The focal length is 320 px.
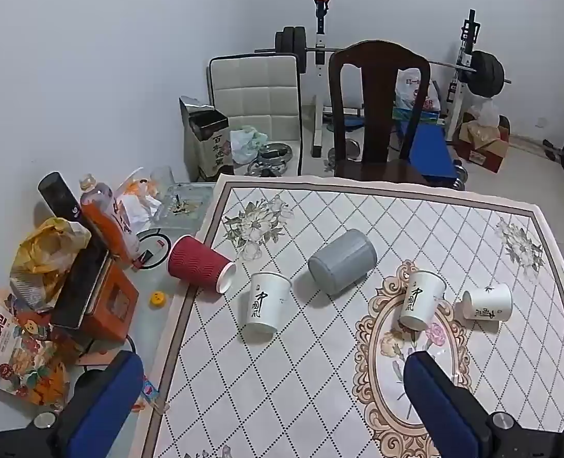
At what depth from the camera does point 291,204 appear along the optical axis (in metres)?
0.741

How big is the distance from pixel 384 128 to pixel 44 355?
1383 mm

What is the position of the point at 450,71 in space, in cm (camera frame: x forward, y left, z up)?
(197.6, -129.3, 124.2)

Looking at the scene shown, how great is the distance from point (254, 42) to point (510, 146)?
2.319 meters

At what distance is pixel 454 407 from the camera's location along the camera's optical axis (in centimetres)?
7.3

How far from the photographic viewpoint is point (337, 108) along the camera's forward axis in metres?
1.237

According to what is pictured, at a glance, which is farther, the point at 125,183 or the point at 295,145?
the point at 295,145

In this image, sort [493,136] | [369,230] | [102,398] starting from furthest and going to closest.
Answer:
[493,136] → [369,230] → [102,398]

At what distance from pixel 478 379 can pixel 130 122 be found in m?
1.034

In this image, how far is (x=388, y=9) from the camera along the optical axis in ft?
5.613

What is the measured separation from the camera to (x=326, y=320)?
0.541m

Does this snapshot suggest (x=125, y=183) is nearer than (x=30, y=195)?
No

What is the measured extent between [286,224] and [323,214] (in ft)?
0.288

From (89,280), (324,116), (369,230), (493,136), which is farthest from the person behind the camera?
(324,116)

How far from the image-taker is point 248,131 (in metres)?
1.362

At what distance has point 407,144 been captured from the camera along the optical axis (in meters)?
1.341

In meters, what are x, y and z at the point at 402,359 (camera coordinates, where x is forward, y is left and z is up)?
(0.479, -0.207, -0.218)

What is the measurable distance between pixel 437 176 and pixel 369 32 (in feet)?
3.793

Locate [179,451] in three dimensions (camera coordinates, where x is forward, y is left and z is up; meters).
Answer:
(0.391, 0.162, -0.348)

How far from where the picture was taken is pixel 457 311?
1.739ft

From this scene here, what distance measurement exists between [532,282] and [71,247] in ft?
3.213

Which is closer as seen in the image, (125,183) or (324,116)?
(125,183)

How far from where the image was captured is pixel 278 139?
1.489 m
